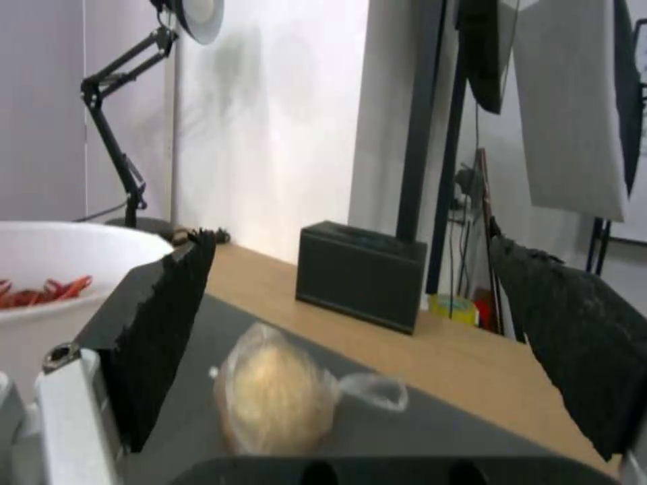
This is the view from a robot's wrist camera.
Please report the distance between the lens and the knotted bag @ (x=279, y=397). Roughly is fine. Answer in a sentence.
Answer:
That's 10in.
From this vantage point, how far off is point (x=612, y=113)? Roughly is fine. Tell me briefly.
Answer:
About 44in.
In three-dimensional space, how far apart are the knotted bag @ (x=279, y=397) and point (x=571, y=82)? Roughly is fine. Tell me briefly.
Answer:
Just about 58in.
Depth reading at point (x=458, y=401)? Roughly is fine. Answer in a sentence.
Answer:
That's 16in.
